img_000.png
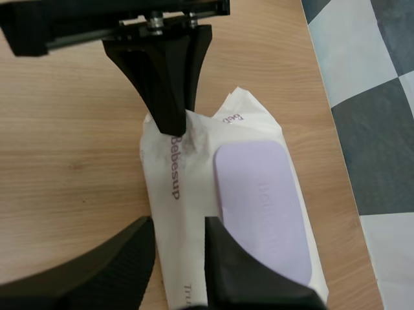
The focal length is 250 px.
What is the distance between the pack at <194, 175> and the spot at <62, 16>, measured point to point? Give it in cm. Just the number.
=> 11.4
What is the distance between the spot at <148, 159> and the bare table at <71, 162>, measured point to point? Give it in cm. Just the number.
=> 6.5
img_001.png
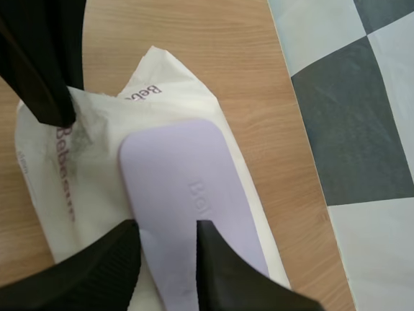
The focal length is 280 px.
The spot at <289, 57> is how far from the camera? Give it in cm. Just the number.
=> 32.9
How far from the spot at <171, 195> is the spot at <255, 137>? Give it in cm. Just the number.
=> 16.6
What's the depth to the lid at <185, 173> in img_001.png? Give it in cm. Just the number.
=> 14.0
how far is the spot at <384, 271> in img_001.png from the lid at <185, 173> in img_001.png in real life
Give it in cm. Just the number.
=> 24.9
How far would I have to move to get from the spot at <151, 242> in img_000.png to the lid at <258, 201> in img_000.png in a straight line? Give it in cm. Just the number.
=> 8.7
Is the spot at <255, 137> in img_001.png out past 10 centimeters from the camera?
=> Yes
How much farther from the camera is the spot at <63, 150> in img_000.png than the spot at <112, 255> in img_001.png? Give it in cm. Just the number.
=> 12.2
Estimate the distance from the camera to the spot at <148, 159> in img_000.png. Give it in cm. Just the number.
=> 20.7
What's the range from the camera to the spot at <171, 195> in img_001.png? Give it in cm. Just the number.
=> 13.4
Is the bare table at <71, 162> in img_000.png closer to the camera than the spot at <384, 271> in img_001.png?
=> Yes
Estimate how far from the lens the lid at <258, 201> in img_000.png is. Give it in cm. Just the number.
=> 17.8
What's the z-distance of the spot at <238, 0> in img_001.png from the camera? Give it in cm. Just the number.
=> 31.5
